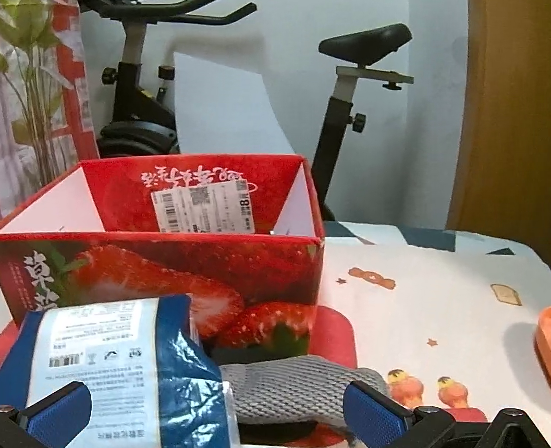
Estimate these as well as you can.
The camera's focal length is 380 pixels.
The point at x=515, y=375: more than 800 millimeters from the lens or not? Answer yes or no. no
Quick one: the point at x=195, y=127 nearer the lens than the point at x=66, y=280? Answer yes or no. no
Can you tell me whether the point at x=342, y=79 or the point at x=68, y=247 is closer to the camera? The point at x=68, y=247 is closer to the camera.
